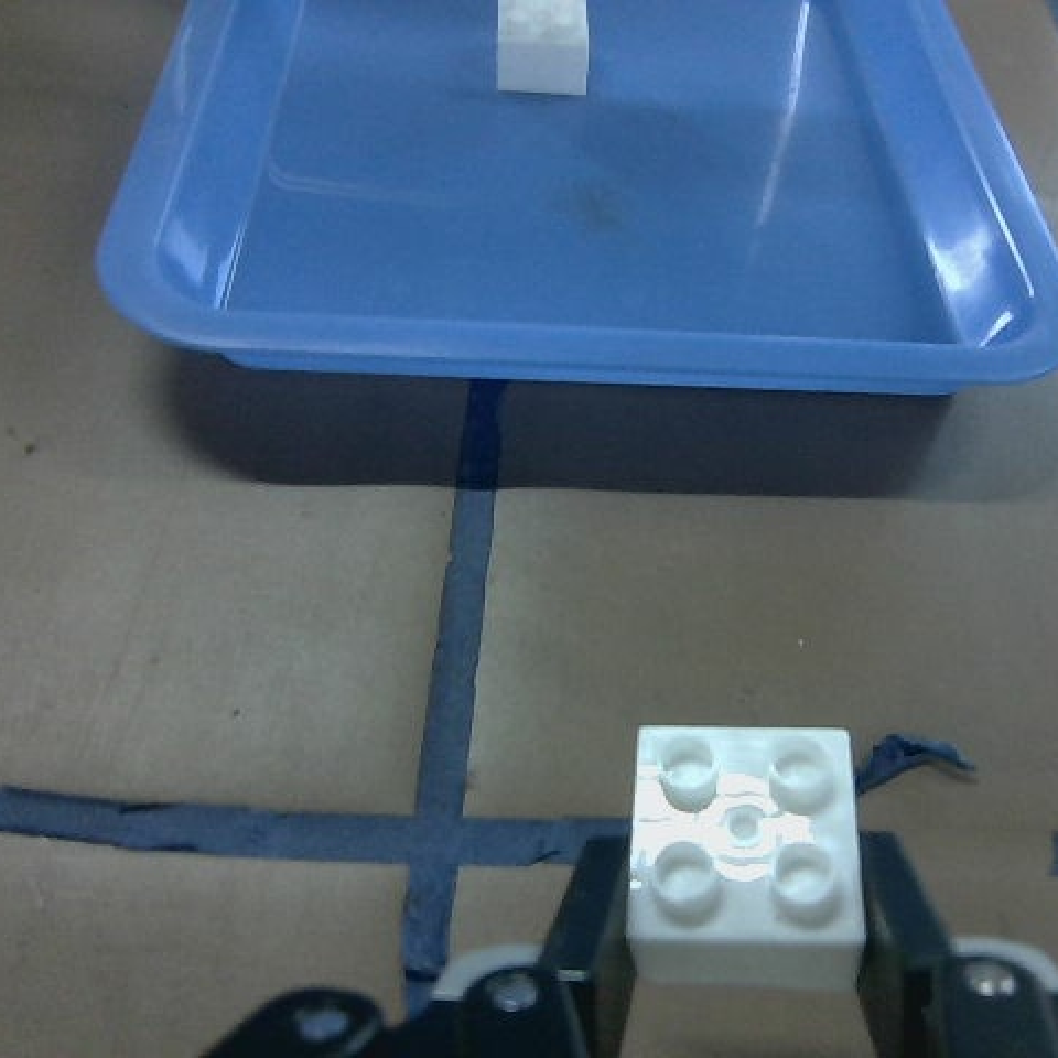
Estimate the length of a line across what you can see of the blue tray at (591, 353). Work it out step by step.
Physical span ≈ 26.5 cm
Edge pixels: (117, 197), (1032, 197)
Apparent span = 1032 - 117 = 915 px
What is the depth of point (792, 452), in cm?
28.5
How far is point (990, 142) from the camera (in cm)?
33.8
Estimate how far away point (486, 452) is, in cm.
27.0
